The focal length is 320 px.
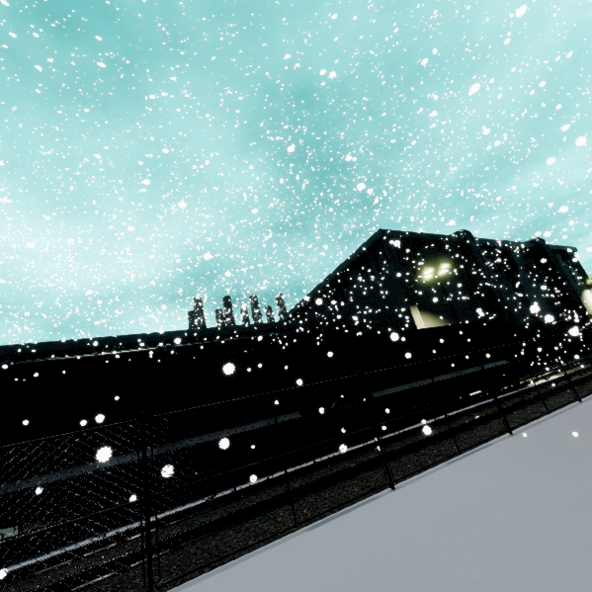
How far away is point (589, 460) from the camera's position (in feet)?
18.8

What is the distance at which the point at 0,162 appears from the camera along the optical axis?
10191 millimetres

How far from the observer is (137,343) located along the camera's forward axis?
2611 cm

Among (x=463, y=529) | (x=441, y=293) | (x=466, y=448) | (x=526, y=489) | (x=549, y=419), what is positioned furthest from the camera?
(x=441, y=293)

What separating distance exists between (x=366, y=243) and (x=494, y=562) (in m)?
29.3

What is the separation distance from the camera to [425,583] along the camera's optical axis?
311 centimetres

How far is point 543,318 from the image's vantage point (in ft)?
123

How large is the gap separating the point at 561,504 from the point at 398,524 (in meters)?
2.13

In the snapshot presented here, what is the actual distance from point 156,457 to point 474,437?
8636 mm

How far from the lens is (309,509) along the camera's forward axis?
525cm

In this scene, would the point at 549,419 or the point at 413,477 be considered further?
the point at 549,419

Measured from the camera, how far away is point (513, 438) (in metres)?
7.63

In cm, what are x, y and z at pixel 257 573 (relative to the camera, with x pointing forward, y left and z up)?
(403, 48, -348)

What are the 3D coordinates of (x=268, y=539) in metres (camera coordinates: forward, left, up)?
(4.84, 0.41, -3.67)

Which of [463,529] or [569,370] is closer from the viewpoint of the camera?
[463,529]

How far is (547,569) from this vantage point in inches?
123

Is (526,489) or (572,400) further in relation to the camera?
(572,400)

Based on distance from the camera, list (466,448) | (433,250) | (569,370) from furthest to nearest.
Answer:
(433,250) → (569,370) → (466,448)

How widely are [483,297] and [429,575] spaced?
119ft

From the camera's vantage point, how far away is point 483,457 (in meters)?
6.59

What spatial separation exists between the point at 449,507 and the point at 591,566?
162 cm

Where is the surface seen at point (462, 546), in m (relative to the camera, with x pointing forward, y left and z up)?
(3.56, -1.87, -2.81)

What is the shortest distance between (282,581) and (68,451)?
298 inches
